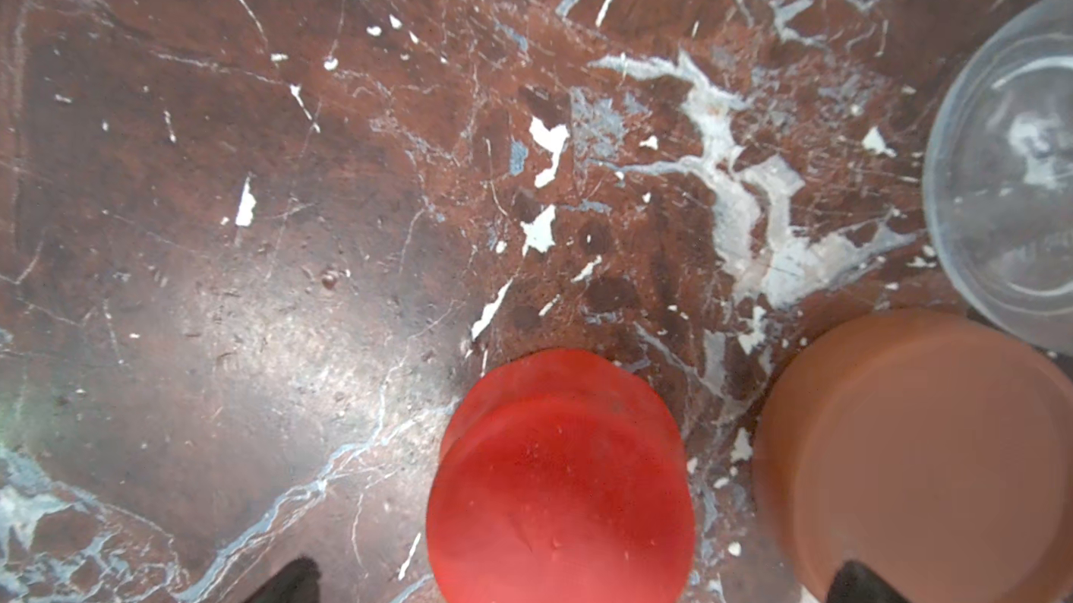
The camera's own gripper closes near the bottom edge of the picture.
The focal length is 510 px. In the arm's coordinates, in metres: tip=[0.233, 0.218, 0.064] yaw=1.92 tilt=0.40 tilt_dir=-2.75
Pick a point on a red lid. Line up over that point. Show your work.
Red lid: at (559, 517)
Going straight down, the gripper lands at: (575, 511)
Gap right in the picture ≈ -0.004 m
Gap up in the picture ≈ -0.002 m
Picture right, in the arm's axes = (cos(yaw), sin(yaw)) = (cos(1.92), sin(1.92)) = (-0.342, 0.940)
Picture up, in the arm's axes = (-sin(yaw), cos(yaw)) = (-0.940, -0.342)
Move = gap right · picture right + gap up · picture up = -0.004 · (-0.342, 0.940) + (-0.002) · (-0.940, -0.342) = (0.003, -0.003) m
New position = tip + move = (0.233, 0.218) + (0.003, -0.003) = (0.236, 0.215) m
Length of the move = √(0.003² + (-0.003)²) = 0.004 m
Lined up already (within 0.02 m)? 0.004 < 0.02, so yes
